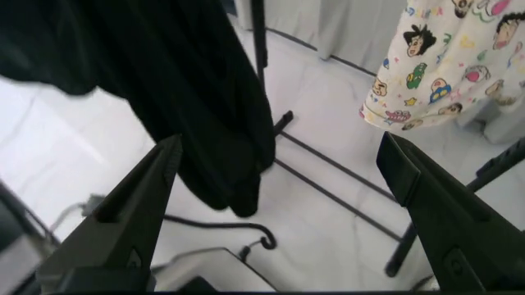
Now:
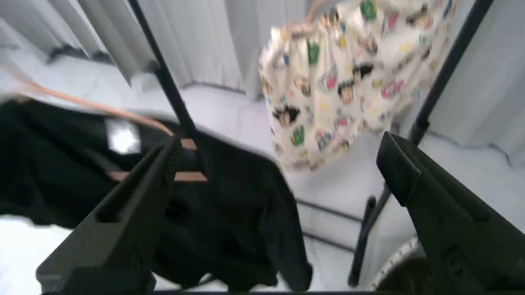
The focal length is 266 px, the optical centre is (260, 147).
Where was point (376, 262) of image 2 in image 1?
[421, 258]
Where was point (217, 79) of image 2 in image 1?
[290, 28]
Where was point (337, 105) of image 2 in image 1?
[485, 46]
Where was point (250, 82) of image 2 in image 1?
[327, 36]
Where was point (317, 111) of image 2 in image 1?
[453, 48]
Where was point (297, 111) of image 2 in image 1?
[432, 40]
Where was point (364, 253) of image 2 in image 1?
[411, 245]
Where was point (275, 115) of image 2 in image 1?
[407, 36]
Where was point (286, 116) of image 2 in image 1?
[420, 42]
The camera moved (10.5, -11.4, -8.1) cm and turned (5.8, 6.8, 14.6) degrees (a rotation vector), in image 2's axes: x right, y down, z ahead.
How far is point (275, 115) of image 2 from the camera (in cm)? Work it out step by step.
Same point in image 1: (407, 36)
Lens distortion: small
Corrected for the turn = (407, 36) rotated by (-5.8, -6.8, -14.6) degrees = (338, 44)
Disparity in y = 44 − 115 = -71 px
Pixels from centre = 44 − 147 = -103 px
Depth = (focal length × move down − pixels from centre × move ahead) ÷ disparity = (266 × (-11.4) − (-103) × (-8.1)) ÷ (-71) = (-3032.4 − 834.3) ÷ (-71) = -3866.7 ÷ (-71) = 54.5 cm
